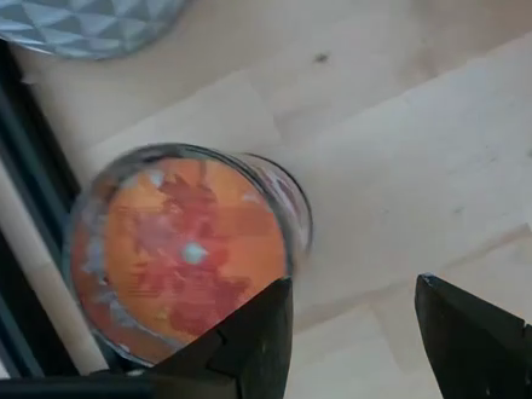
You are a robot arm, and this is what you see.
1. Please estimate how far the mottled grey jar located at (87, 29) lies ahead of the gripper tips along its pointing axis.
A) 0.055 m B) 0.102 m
B) 0.102 m
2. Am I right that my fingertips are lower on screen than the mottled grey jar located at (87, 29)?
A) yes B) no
A) yes
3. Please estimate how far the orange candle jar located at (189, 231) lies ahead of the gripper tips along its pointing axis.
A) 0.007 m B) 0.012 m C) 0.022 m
C) 0.022 m
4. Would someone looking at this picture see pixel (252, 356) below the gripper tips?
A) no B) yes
B) yes
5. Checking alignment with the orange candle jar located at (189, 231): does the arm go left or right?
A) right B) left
B) left
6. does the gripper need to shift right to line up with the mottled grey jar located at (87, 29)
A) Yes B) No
B) No
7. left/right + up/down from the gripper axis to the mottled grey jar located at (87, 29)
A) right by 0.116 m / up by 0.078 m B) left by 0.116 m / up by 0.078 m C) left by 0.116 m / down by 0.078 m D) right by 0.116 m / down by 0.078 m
B) left by 0.116 m / up by 0.078 m
